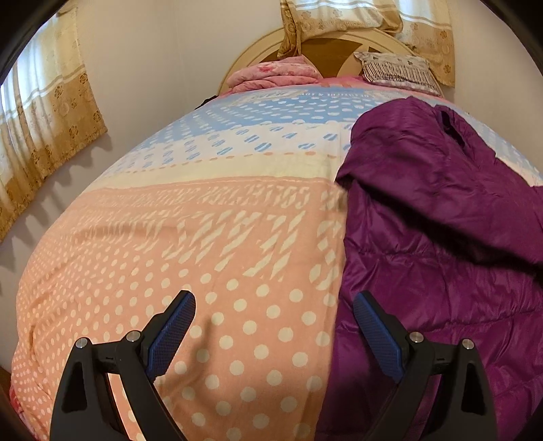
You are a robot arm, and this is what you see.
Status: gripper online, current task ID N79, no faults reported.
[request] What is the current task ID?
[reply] The current task ID is N79.
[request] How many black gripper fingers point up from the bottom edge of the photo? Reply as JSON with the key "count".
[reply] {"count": 4}
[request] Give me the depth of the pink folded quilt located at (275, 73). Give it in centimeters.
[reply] Looks like 98.8 cm.
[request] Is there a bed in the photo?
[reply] Yes, there is a bed in the photo.
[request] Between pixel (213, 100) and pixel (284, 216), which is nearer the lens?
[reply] It's pixel (284, 216).
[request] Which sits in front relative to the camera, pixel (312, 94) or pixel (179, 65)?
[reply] Pixel (312, 94), I think.
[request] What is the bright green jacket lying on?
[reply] The jacket is purple; it's on the bed.
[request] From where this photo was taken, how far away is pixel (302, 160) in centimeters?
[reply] About 28.1 cm from the camera.
